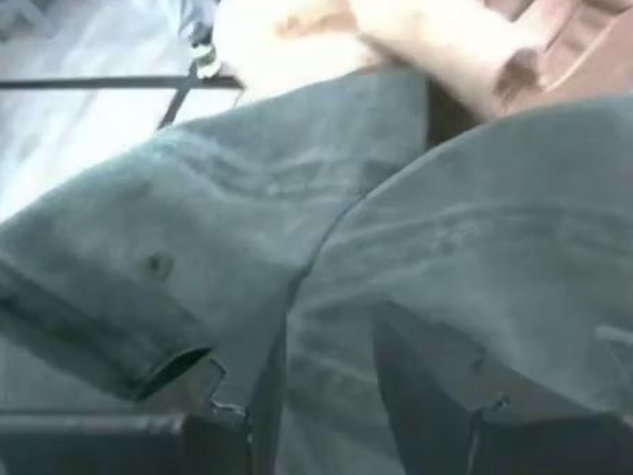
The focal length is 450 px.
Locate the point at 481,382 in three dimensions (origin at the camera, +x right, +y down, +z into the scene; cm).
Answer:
(2.4, 2.1, 6.7)

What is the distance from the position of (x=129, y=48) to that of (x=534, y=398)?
8.230 ft

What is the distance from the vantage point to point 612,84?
0.249 meters

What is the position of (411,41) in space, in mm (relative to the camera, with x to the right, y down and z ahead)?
(28, -59, 137)

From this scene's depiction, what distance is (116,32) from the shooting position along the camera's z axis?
228.5 cm

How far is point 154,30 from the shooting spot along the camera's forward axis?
2.166 meters

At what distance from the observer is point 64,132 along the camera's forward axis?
2.085m

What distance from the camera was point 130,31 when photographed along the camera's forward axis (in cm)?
224.5

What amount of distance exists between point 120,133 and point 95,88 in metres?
0.426

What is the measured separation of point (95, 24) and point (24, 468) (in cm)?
291.4

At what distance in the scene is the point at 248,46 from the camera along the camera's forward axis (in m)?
0.189

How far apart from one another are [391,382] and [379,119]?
7.8cm

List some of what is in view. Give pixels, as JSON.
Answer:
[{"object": "gray hat", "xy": [428, 280]}]

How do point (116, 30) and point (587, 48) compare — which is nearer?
point (587, 48)

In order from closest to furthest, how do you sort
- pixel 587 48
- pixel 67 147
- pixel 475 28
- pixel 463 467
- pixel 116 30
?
pixel 463 467, pixel 475 28, pixel 587 48, pixel 67 147, pixel 116 30

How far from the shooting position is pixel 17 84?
2.470 m

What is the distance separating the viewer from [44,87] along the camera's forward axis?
7.715 feet

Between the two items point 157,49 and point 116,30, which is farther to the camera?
point 116,30
